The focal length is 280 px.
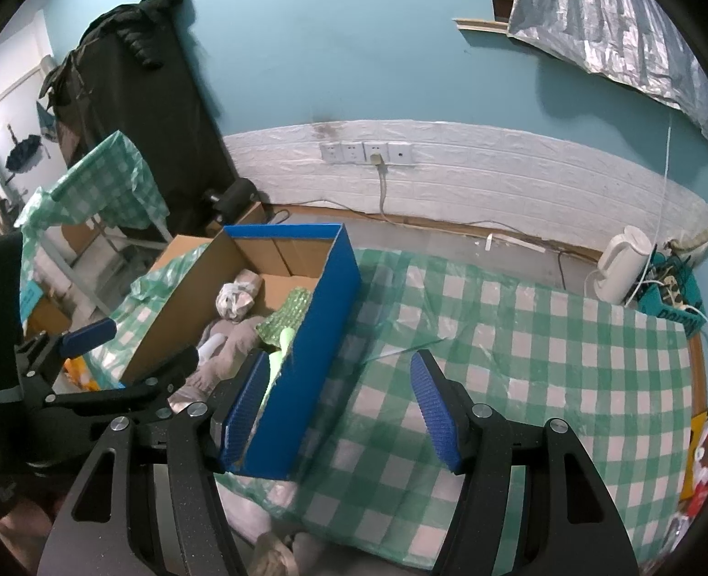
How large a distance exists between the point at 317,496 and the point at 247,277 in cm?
35.6

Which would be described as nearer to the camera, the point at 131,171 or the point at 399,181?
the point at 131,171

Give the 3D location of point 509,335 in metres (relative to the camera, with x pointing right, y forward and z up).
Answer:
(0.214, 0.341, -0.066)

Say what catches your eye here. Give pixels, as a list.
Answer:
- white kettle (623, 272)

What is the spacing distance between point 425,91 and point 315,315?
0.738 meters

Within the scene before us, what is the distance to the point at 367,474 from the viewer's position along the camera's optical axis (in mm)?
258

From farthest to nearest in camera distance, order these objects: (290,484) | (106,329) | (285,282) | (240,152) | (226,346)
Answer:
(240,152) > (285,282) > (226,346) > (290,484) > (106,329)

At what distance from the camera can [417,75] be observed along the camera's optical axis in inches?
24.33

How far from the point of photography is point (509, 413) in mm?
283

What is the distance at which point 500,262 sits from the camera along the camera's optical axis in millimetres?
875

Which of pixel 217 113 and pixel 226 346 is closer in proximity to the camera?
pixel 226 346

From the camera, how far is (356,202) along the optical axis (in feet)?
3.609

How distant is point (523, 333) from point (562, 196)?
674 millimetres

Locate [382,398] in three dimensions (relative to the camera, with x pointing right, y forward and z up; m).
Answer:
(0.034, 0.312, -0.128)

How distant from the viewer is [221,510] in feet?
0.152

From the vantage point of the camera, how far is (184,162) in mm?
915

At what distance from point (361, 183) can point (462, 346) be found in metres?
0.827

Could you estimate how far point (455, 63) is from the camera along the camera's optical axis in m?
0.546
